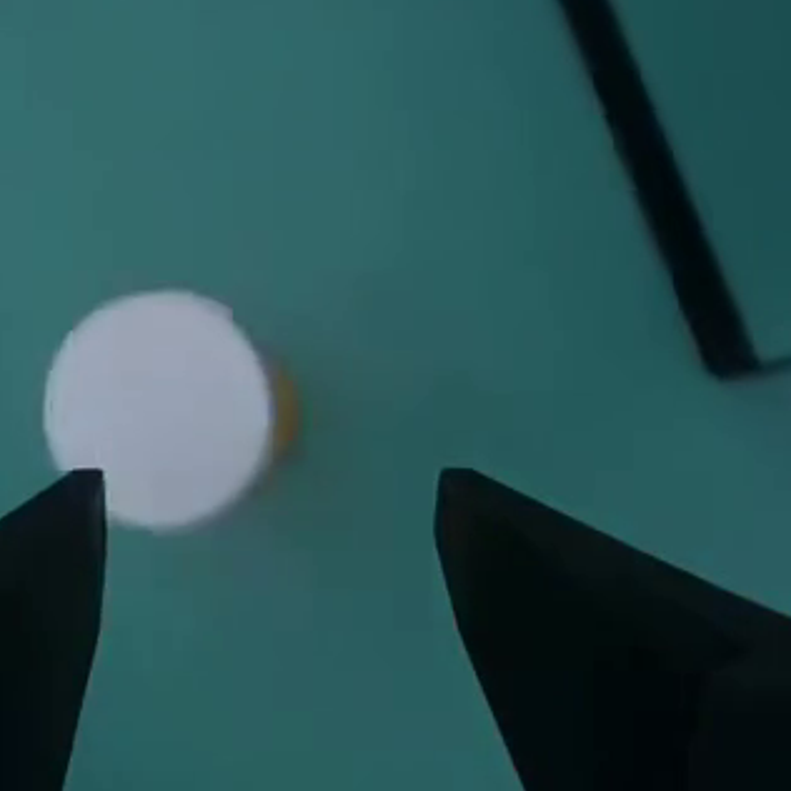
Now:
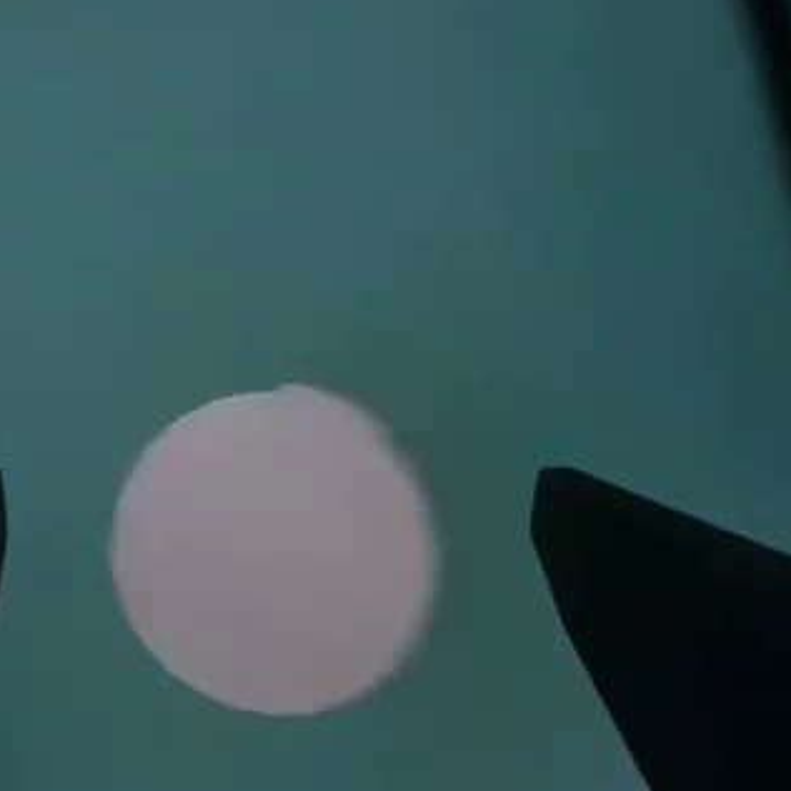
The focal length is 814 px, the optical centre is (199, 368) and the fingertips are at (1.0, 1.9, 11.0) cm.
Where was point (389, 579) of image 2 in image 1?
[236, 416]
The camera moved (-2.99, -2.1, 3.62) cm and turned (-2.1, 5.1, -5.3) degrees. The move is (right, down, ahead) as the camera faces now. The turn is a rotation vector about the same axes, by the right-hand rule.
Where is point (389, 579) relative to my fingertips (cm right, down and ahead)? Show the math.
In image 1: (236, 416)
Lens distortion: small
Without the rotation = (236, 416) rotated by (2.1, -5.1, 5.3) degrees = (160, 386)
Parallax in x = 160 − 389 = -229 px
Pixels from centre = 160 − 199 = -39 px
Depth = (focal length × move right − pixels from centre × move ahead) ÷ parallax = (814 × (-2.99) − (-39) × 3.62) ÷ (-229) = (-2433.86 − (-141.18)) ÷ (-229) = -2292.68 ÷ (-229) = 10.0 cm
Right of the camera = (x − centre x) × depth ÷ focal length = (389 − 199) × 10.0 ÷ 814 = 2.3 cm
Down from the camera = (y − centre y) × depth ÷ focal length = (579 − 368) × 10.0 ÷ 814 = 2.6 cm
Offset = (right, down, depth) − fingertips = (2.3, 2.6, 10.0) − (1.0, 1.9, 11.0) = (1.3, 0.7, -1.0) cm
Would closing now pinch that exact spot? yes
